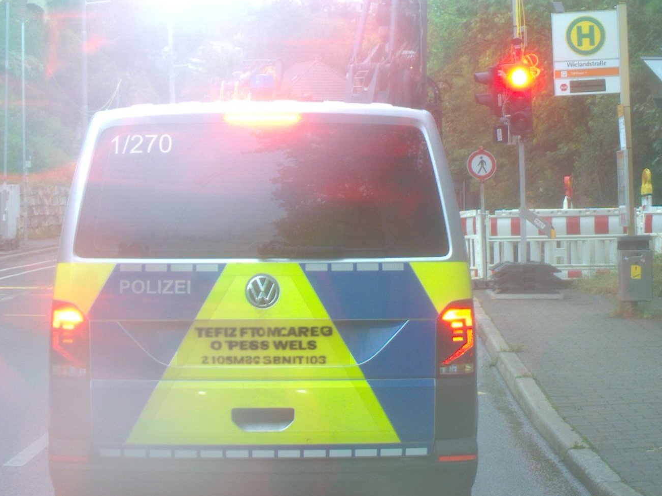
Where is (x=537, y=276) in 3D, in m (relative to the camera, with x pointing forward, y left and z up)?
(24.20, -2.87, -0.39)

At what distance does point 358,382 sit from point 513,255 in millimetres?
19664

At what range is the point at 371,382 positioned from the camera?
7005 millimetres

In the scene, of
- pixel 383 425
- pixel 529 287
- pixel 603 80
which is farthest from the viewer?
pixel 529 287

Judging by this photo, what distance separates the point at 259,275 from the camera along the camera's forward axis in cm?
698

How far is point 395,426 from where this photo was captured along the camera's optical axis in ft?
23.1

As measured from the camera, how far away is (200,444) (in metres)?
6.97

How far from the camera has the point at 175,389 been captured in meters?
6.98

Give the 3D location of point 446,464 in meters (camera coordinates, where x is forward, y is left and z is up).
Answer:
(6.97, -0.46, -0.86)

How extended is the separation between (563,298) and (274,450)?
15.6 meters

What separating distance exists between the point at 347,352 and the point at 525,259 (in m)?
17.7

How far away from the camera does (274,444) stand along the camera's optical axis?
22.9 ft

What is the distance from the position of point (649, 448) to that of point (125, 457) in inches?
167

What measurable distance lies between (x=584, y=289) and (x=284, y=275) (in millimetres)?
17649

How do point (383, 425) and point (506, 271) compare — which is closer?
point (383, 425)

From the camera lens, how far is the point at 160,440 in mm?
7016

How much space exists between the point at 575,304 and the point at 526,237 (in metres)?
3.07

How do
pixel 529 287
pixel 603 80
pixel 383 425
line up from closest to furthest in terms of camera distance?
pixel 383 425, pixel 603 80, pixel 529 287

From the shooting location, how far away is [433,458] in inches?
277

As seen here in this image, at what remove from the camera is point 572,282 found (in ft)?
79.1

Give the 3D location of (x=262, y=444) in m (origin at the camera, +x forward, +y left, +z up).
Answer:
(6.96, 0.28, -0.78)
